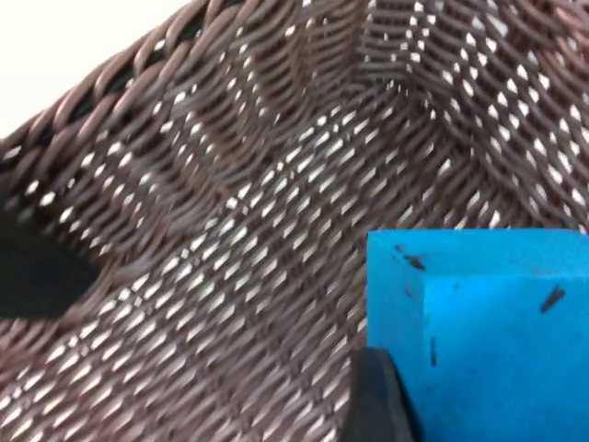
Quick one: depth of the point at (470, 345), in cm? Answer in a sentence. The camera sees the point at (470, 345) at a depth of 8.4 cm.
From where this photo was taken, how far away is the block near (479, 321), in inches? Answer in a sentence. The depth of the block near (479, 321) is 3.3 in.
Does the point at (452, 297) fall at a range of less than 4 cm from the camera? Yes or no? No.
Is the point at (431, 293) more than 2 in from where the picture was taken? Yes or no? Yes.
